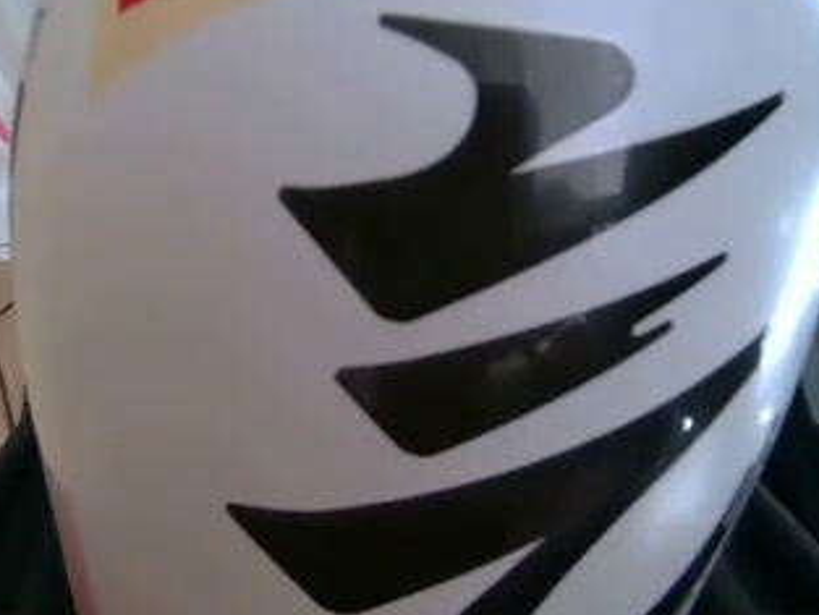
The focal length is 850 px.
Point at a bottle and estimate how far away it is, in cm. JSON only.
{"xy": [430, 160], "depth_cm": 5.5}
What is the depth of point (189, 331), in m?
0.060
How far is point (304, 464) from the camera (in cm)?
6.2
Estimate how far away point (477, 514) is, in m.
0.064
